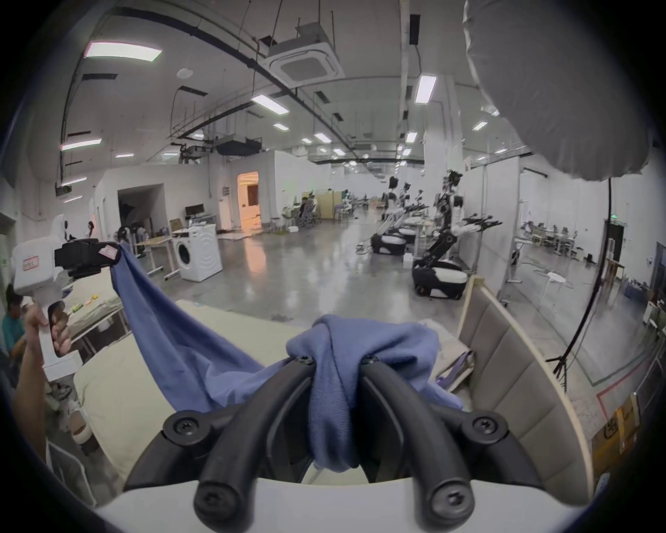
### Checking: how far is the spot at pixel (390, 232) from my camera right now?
The depth is 417 cm.

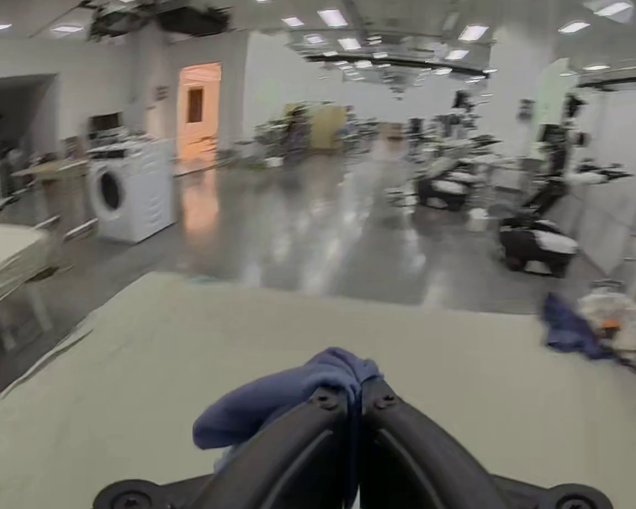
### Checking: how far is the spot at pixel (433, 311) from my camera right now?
The depth is 100 cm.

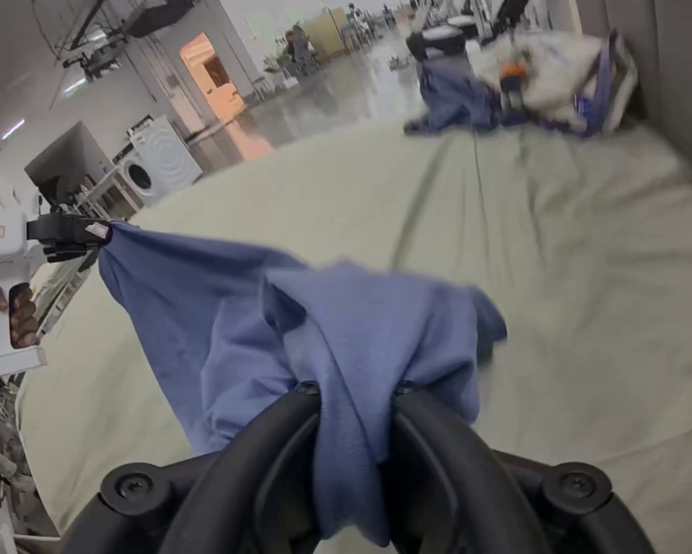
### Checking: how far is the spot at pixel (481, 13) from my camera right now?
The depth is 243 cm.

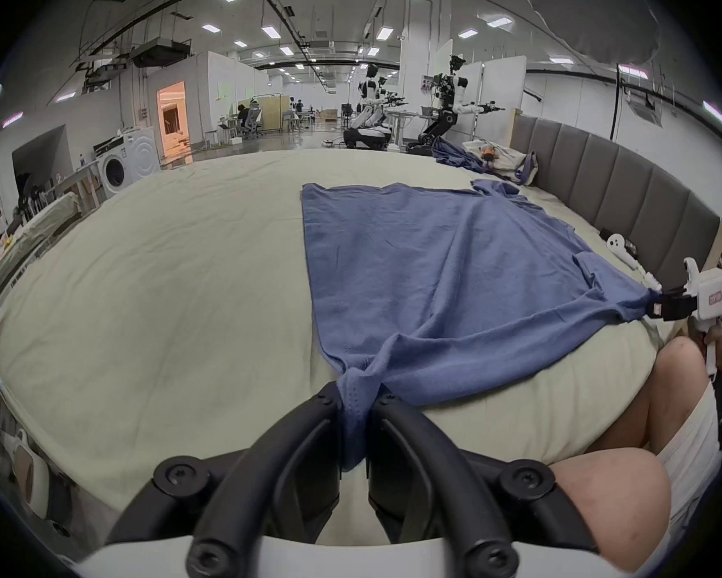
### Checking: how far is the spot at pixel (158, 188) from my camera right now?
The depth is 52 cm.

